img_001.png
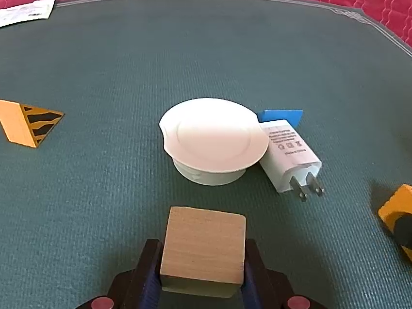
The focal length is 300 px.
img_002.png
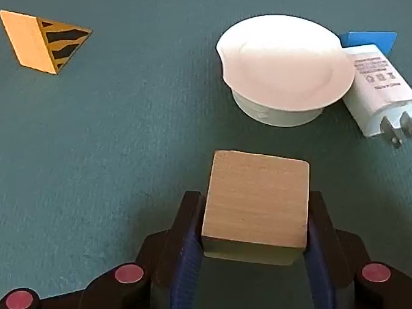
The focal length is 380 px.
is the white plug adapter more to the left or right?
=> Right
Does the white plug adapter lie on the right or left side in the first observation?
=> Right
